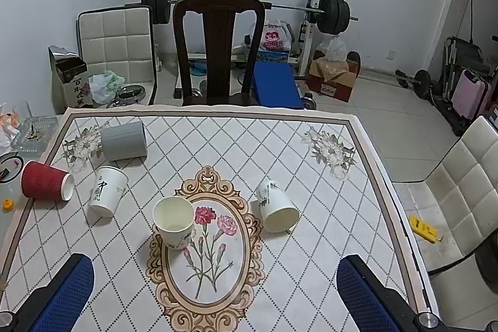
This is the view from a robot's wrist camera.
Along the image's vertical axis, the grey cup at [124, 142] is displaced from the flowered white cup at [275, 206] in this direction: up.
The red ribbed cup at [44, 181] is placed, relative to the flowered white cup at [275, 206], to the left in this shot.
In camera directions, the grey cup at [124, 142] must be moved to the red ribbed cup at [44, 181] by 6 in left, 3 in down and 3 in back.
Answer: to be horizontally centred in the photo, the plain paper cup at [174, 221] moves right.
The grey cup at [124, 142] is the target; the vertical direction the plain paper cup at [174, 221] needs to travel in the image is up.
